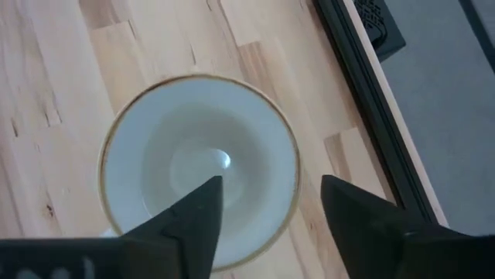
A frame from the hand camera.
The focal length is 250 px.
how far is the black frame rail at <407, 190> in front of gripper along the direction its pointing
The along-axis distance from the fingertips to the black frame rail at <407, 190> works out to 11.5 cm.
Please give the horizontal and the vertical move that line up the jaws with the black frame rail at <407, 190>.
In its own frame, the gripper should go toward the black frame rail at <407, 190> by 14.5 cm to the right and 7.5 cm down.
